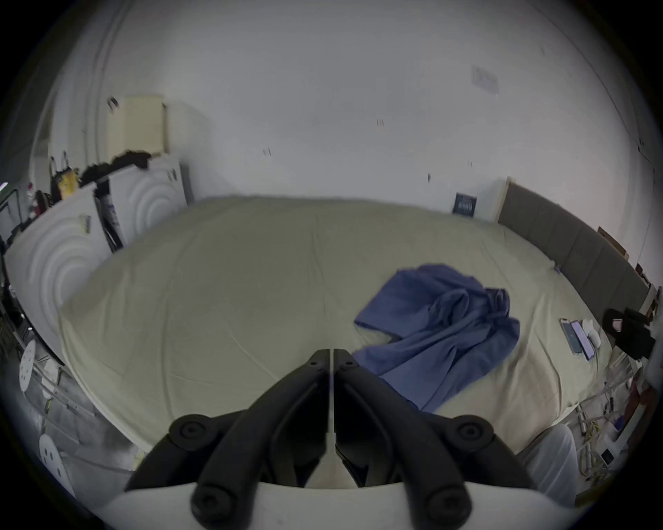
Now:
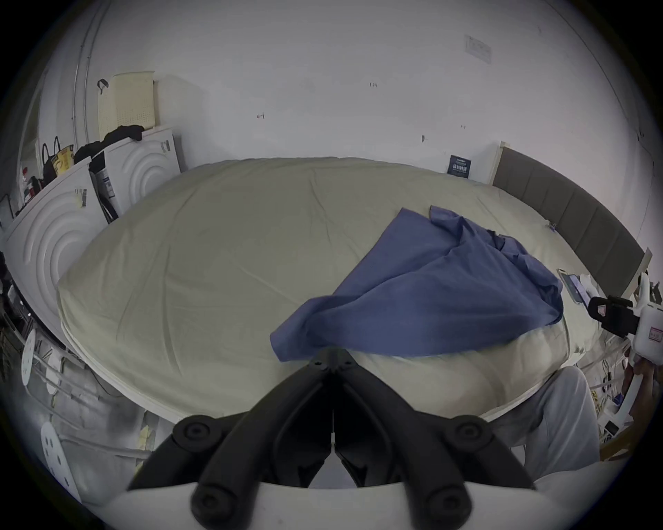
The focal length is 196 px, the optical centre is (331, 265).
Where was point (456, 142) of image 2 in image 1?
[461, 179]
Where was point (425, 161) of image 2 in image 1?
[431, 200]
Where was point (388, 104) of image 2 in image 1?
[394, 142]
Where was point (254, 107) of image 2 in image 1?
[260, 141]
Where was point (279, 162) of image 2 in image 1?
[283, 203]
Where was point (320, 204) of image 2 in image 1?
[320, 267]
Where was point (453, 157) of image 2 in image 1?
[458, 196]
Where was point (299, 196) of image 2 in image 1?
[299, 254]
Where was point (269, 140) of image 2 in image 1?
[274, 177]
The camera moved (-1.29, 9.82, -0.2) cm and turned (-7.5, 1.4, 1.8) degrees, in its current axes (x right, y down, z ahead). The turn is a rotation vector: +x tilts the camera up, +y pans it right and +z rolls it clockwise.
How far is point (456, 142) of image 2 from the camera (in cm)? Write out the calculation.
Match in image 1: (461, 179)
Lens distortion: too large to triangulate
Depth ≈ 94.4 cm
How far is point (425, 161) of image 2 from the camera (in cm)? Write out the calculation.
Match in image 1: (431, 200)
Lens distortion: too large to triangulate
Depth ≈ 106.1 cm
